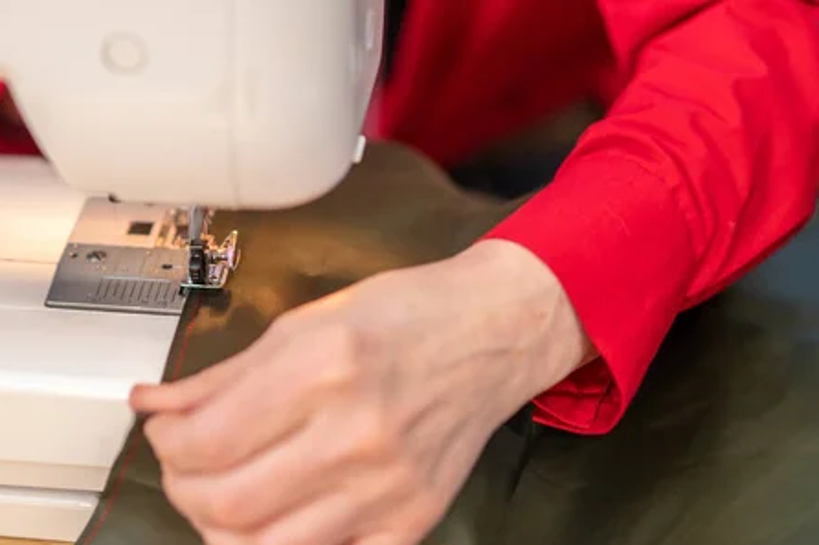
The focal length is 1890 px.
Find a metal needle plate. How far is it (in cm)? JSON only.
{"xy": [120, 279], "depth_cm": 72.6}
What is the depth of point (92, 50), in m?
0.608
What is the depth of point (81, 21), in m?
0.604
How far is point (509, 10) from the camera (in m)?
0.914
